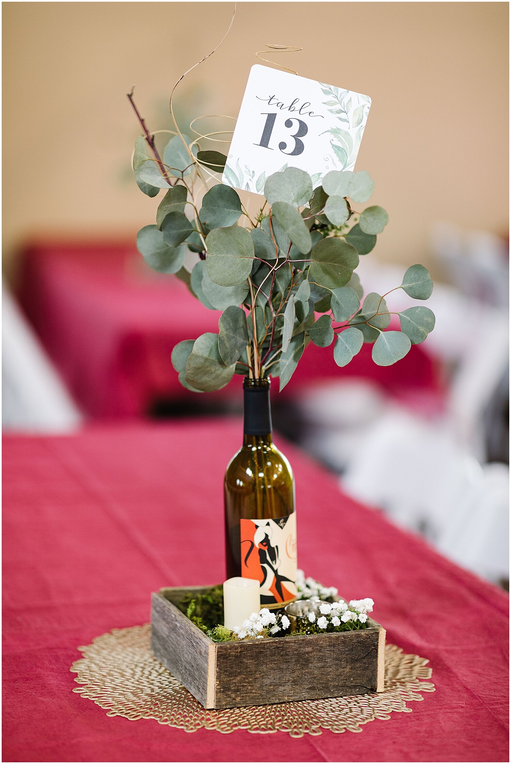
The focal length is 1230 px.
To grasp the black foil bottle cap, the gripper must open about 0.03 m.
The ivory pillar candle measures 0.04 m across.
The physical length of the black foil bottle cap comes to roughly 0.06 m.
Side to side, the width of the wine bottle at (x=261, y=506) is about 0.07 m.
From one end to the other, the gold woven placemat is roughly 0.37 m.
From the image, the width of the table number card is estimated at 0.13 m.
